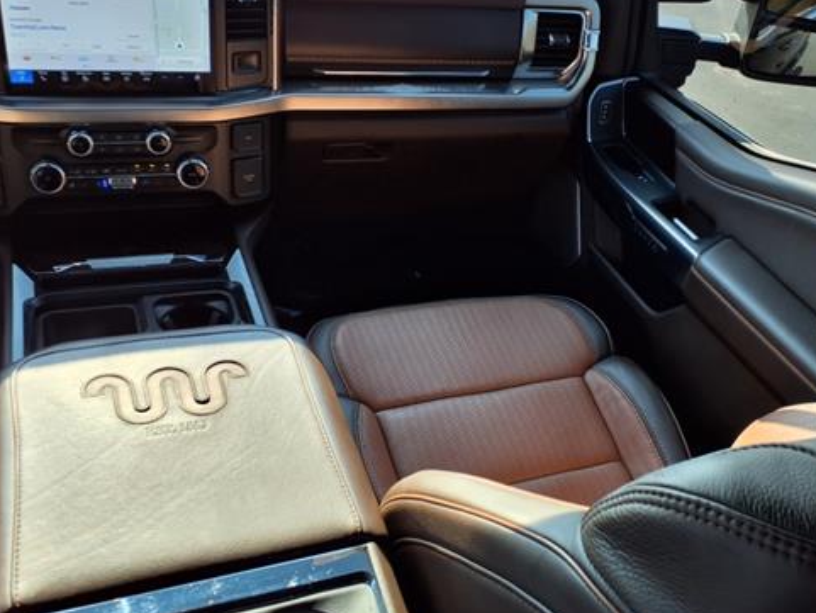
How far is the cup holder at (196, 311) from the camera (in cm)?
122.5
